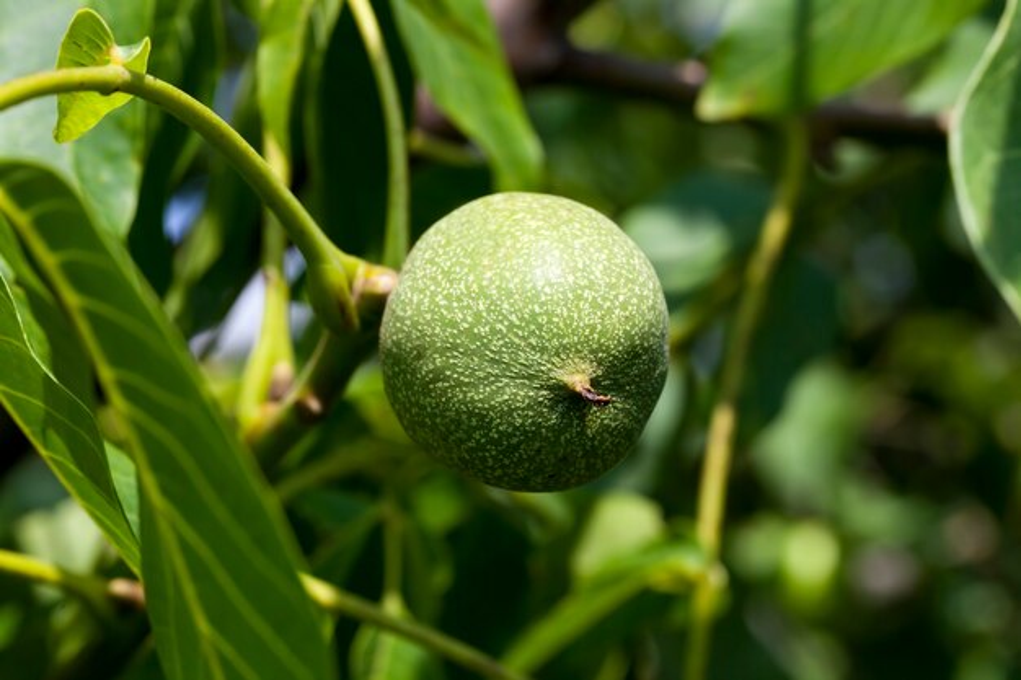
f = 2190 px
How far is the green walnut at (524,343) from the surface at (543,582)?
14.4 cm
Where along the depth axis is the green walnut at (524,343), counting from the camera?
32.8 cm
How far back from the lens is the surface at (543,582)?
46.3 cm
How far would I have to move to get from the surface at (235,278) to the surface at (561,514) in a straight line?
9.1 cm
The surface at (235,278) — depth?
43.8 cm
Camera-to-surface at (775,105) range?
43.6 cm
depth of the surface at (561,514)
47.5 cm
